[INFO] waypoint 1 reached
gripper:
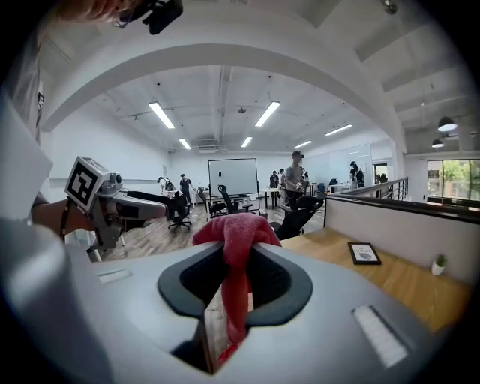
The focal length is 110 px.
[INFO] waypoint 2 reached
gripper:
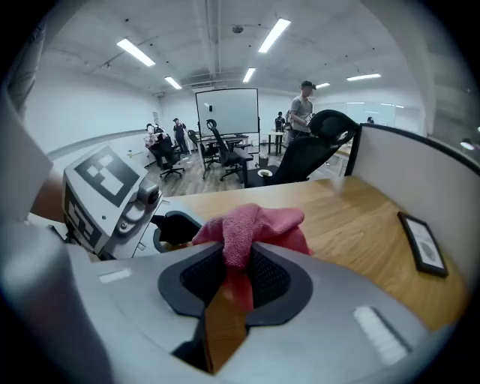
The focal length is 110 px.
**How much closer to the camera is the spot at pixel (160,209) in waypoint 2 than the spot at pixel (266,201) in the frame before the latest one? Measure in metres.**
4.58 metres

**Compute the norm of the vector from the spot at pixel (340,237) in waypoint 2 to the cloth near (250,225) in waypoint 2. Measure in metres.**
approx. 0.22 metres

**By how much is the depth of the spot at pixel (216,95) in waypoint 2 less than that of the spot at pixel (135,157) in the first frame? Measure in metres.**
1.21 metres

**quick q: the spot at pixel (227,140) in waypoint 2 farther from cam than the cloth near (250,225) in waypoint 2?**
yes

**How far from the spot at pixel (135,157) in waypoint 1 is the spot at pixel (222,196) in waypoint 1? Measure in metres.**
approx. 3.39 metres

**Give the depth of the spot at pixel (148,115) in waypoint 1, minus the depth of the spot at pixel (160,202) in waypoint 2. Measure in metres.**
2.46 metres

